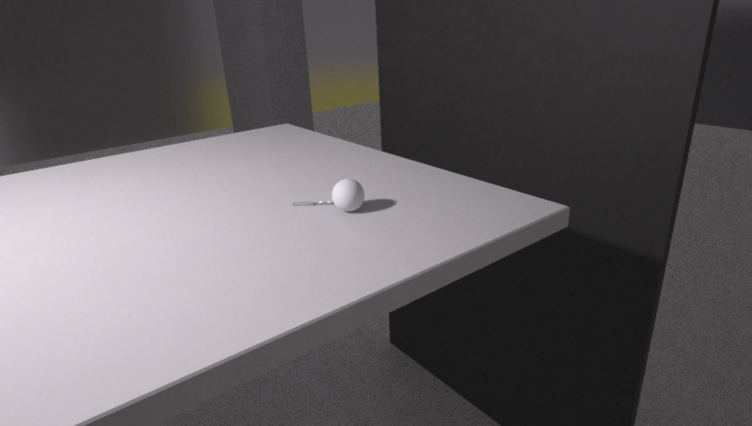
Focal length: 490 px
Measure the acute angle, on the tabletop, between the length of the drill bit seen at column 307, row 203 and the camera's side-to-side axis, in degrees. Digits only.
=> 3
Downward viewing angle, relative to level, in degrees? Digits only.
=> 22
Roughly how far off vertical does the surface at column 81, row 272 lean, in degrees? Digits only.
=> 90
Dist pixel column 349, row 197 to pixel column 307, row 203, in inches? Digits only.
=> 3
